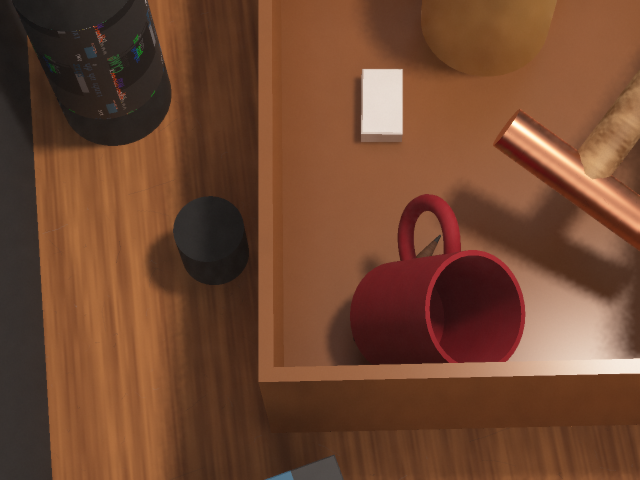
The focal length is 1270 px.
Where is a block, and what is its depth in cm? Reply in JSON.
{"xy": [381, 105], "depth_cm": 85.3}
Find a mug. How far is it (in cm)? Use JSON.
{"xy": [459, 301], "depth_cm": 78.8}
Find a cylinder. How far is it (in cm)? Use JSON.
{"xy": [211, 240], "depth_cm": 79.2}
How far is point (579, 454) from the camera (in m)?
0.78
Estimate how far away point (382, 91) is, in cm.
85.7
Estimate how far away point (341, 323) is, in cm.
81.2
